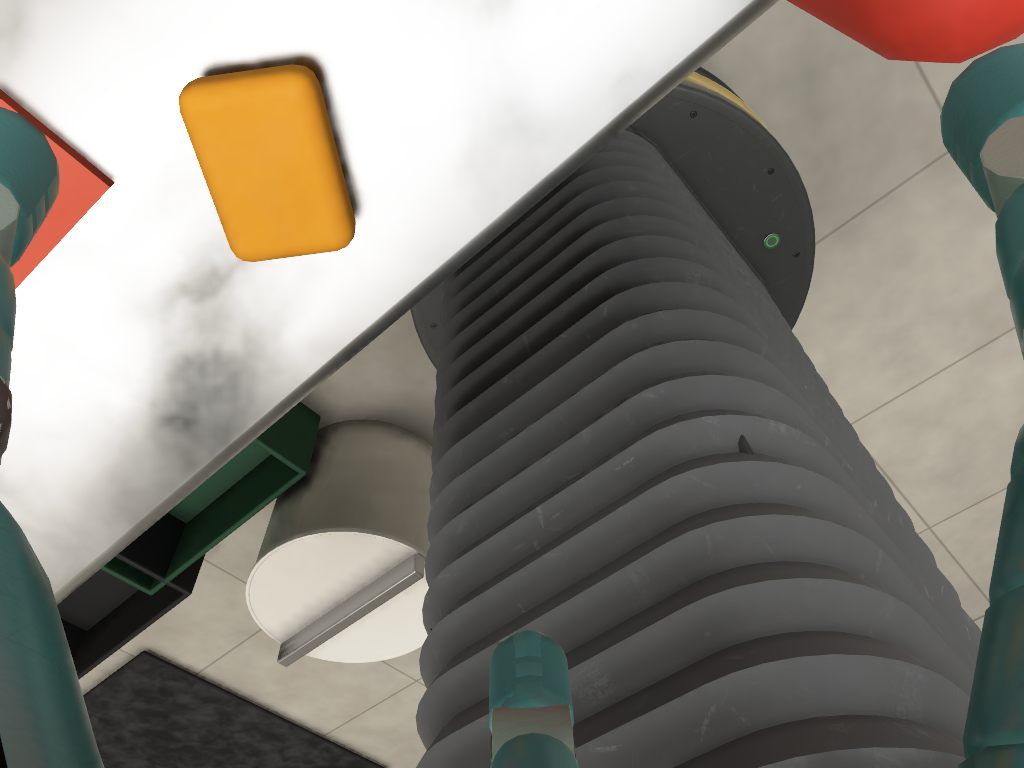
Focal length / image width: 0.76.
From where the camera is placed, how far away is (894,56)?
0.19m

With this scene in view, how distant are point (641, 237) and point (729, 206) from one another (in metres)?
0.38

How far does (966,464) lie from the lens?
1.62m

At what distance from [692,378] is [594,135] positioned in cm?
22.6

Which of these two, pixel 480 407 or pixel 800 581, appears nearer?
pixel 800 581

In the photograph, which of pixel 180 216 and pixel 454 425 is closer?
pixel 180 216

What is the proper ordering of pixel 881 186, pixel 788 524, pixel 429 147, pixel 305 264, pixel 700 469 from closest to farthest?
pixel 429 147
pixel 305 264
pixel 788 524
pixel 700 469
pixel 881 186

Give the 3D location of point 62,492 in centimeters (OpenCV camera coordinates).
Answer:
(-23.2, 5.6, 40.4)

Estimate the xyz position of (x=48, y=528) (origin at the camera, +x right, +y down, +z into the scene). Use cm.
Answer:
(-24.8, 7.7, 41.8)

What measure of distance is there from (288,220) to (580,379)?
1.035 ft

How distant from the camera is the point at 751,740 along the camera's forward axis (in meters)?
0.32

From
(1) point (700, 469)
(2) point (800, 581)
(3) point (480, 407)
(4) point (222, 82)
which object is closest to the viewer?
(4) point (222, 82)

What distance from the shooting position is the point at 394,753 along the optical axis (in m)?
2.17

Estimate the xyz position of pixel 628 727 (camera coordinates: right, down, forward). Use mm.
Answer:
(53, 156, 354)

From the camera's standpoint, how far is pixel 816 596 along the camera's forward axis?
361mm

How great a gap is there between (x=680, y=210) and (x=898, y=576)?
0.42 m

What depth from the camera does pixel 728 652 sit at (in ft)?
1.16

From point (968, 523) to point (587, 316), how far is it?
151.0 centimetres

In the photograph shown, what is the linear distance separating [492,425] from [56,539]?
303mm

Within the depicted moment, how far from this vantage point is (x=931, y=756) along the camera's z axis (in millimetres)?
300

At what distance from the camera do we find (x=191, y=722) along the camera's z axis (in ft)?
6.58

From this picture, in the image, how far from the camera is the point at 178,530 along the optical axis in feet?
5.14

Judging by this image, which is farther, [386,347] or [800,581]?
[386,347]
